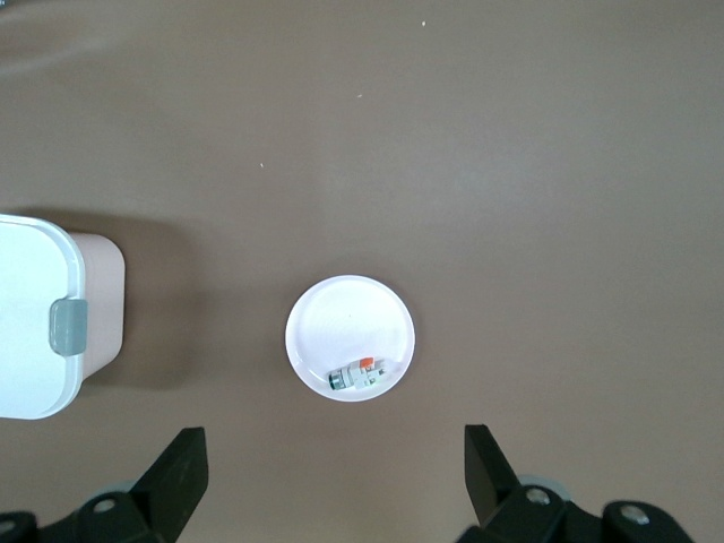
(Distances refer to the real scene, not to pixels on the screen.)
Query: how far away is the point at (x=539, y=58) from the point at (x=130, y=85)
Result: 57.2 centimeters
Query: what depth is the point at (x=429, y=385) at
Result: 64.6 centimeters
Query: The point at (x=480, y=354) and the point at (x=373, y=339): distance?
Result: 15.7 centimeters
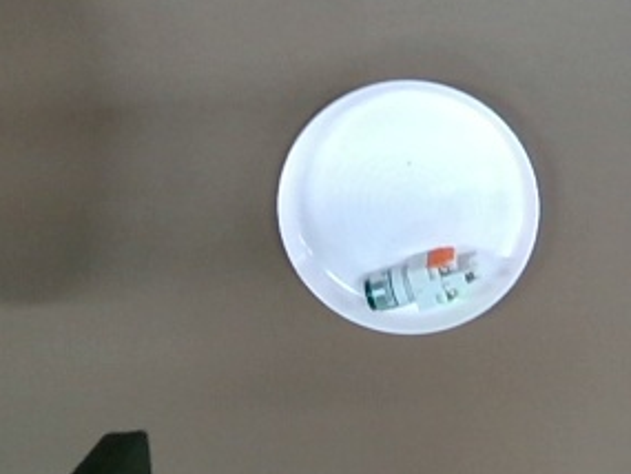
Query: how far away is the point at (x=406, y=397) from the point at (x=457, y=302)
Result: 9.6 centimeters
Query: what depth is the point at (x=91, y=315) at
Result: 69.0 centimeters
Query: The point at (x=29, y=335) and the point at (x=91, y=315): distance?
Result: 5.1 centimeters
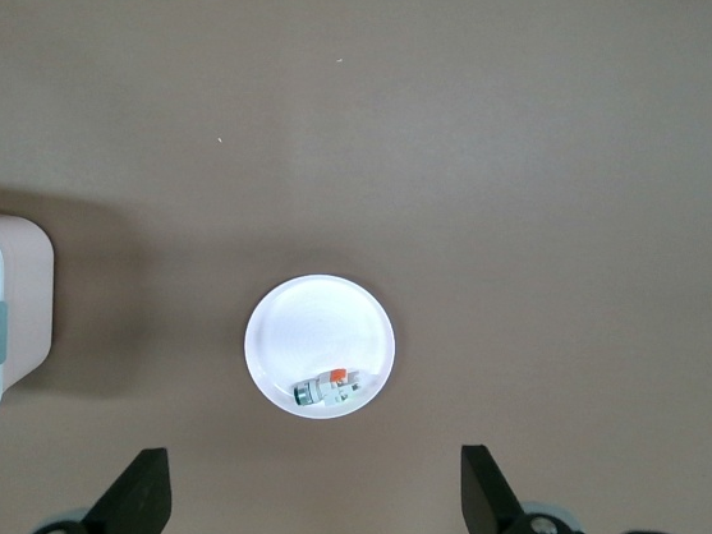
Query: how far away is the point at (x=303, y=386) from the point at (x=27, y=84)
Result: 48.8 centimeters
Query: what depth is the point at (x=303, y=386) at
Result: 61.4 centimeters
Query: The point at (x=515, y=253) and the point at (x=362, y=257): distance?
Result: 18.8 centimeters
